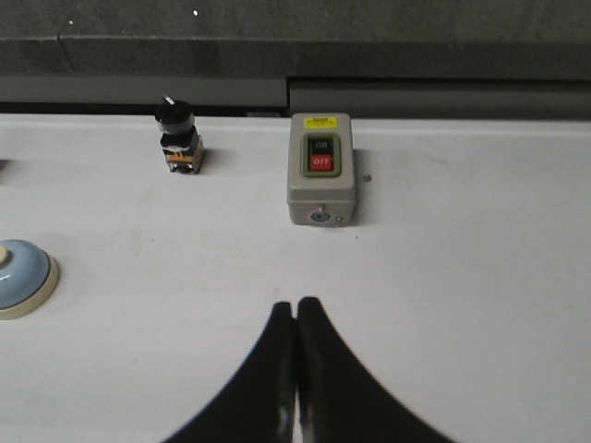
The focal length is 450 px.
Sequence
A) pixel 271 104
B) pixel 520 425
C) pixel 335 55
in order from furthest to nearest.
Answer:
pixel 271 104 > pixel 335 55 > pixel 520 425

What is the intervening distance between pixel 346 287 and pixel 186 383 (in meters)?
0.142

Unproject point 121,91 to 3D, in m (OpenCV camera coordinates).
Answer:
(-0.192, -0.134, 0.514)

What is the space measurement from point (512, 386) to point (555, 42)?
31.4 cm

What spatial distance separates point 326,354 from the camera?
0.276 ft

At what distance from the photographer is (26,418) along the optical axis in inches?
12.25

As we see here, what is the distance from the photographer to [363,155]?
0.478m

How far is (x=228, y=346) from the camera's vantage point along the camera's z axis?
34.3 centimetres

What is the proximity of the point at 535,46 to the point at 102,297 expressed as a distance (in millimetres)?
448

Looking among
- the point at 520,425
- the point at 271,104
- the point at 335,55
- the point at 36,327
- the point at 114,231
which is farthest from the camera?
the point at 271,104

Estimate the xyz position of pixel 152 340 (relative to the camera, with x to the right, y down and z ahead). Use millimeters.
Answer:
(-106, 98, 347)

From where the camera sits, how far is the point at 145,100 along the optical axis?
523 millimetres

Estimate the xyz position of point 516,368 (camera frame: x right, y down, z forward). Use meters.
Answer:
(0.159, 0.112, 0.326)

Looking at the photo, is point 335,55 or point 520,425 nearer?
point 520,425

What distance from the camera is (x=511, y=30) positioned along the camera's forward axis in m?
0.444

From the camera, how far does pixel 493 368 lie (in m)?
0.326

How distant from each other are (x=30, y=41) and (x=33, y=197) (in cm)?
15.4

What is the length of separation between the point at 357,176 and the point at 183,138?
0.573ft

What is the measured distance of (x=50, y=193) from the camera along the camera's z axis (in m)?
0.450

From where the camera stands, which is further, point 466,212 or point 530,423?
point 466,212

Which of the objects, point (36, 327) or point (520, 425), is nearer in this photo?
point (520, 425)

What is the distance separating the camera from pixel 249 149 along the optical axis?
48.7 centimetres

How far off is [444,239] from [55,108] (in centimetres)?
45.7
